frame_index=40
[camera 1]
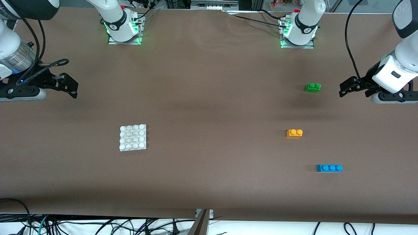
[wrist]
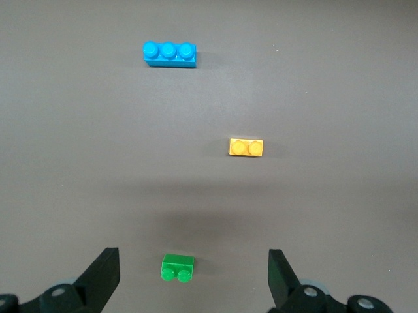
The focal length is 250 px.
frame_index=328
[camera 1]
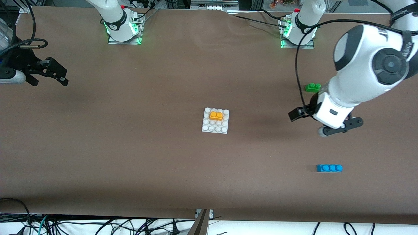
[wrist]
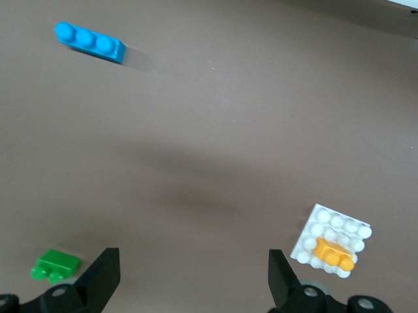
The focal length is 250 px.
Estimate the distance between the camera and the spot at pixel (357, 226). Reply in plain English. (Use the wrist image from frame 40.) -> Around 54.2 centimeters.
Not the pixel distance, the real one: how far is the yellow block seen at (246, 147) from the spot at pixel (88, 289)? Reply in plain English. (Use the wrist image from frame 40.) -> It's about 38.8 centimeters.
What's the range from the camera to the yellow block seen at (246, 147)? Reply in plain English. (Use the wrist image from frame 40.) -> Maybe 47.3 centimeters.
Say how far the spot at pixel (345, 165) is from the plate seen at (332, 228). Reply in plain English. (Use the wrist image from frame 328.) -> About 13.4 centimeters, straight-line.
